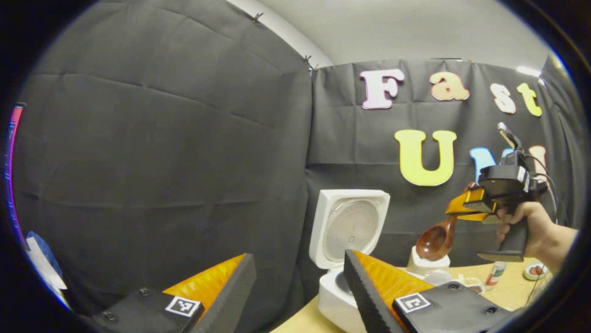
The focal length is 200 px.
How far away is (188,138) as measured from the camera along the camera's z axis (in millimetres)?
599

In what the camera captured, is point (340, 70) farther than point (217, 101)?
Yes

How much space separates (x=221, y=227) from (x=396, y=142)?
0.984 m

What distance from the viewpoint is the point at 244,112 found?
830 mm

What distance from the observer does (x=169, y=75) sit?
49.4 cm

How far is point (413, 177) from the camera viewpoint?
877 mm

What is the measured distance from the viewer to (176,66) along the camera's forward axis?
51.0 centimetres

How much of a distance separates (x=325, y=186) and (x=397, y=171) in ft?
1.371

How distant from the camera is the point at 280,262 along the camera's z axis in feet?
3.249

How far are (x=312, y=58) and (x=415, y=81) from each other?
2.957ft

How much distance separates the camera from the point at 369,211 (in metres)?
0.532

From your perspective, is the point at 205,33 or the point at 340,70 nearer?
the point at 205,33

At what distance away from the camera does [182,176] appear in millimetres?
585

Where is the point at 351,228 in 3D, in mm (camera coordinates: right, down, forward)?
(162, 200, 520)

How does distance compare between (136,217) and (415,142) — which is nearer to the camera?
(136,217)

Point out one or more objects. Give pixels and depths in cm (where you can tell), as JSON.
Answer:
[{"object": "lit monitor", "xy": [16, 116]}, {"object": "white chopstick holder", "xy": [428, 262], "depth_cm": 46.0}, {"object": "white rice cooker", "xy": [339, 305], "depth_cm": 35.9}]

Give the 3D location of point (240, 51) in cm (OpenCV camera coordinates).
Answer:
(-26.5, -63.4, 77.8)

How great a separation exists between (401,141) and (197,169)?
0.987 m
